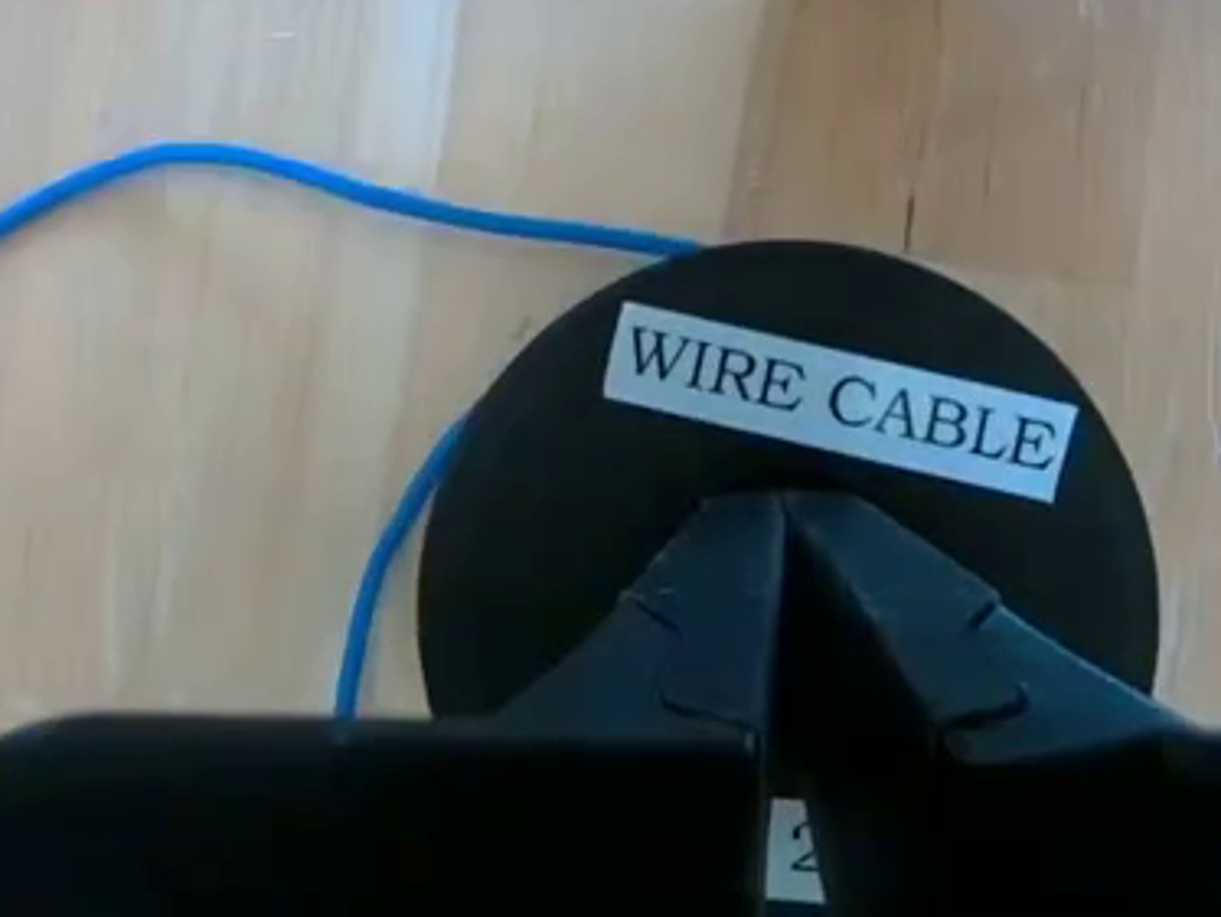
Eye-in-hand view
What's the span of the small white label at pixel (801,393) along its longest direction? Use centimetres. A rough figure will do. 4
